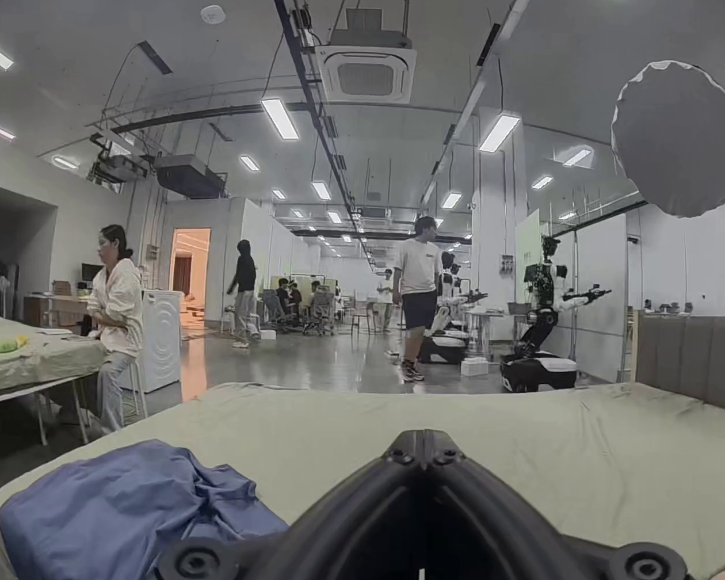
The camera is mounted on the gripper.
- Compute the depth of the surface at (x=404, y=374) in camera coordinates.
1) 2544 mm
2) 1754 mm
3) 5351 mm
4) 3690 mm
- 4
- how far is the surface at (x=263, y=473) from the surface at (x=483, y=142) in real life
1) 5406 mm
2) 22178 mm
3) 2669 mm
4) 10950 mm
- 1
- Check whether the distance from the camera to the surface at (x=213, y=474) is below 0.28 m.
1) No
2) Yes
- 1
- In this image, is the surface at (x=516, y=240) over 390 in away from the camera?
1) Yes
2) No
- 2
